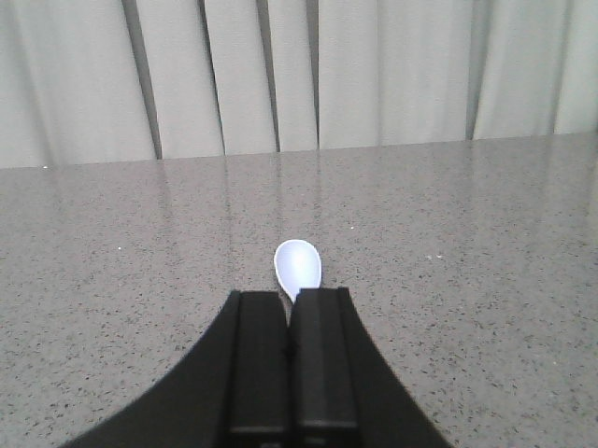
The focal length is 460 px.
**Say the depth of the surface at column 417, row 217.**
Approximately 46.5 centimetres

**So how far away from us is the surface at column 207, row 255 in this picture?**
Approximately 41.3 centimetres

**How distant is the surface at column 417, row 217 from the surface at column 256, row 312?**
Approximately 39.1 centimetres

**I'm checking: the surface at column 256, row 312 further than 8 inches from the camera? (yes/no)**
No

